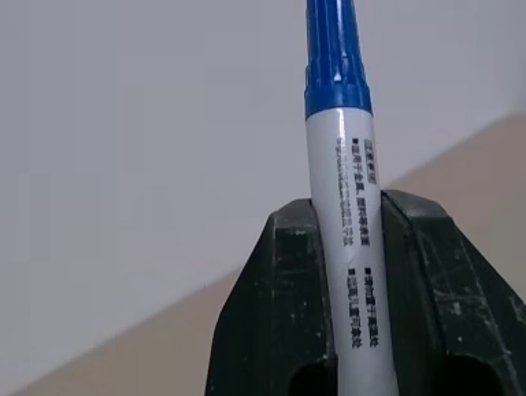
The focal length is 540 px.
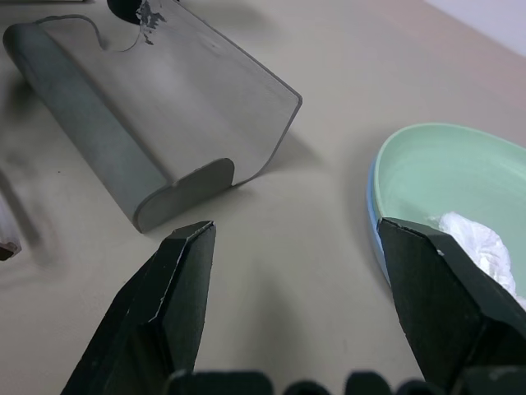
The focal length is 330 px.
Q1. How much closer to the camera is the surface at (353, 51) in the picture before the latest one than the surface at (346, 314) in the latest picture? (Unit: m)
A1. 0.056

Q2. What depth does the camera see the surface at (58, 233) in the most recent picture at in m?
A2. 0.147

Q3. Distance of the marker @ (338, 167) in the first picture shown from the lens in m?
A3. 0.095

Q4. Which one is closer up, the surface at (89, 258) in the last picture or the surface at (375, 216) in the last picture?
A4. surface at (89, 258) in the last picture

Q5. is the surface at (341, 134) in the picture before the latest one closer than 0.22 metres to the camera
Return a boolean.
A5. True

